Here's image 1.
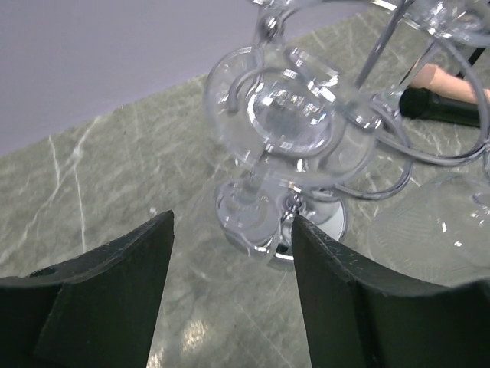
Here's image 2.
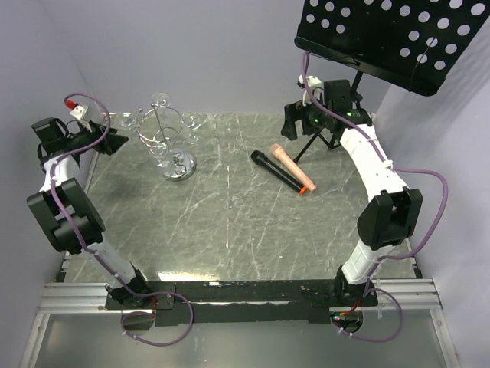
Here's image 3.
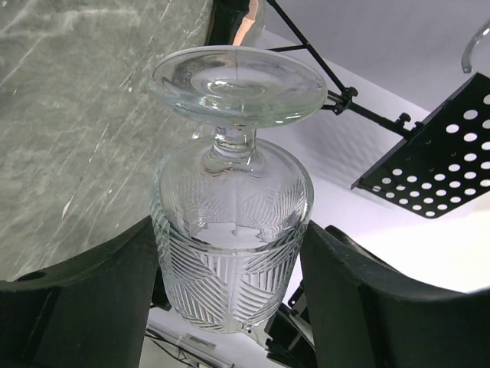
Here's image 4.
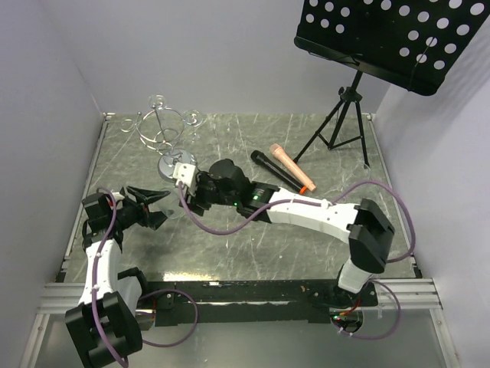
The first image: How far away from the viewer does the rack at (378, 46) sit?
17.2 cm.
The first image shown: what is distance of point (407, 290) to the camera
6.2 cm.
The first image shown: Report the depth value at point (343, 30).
62.1 cm.
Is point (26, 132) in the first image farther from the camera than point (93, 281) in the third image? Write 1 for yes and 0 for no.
1
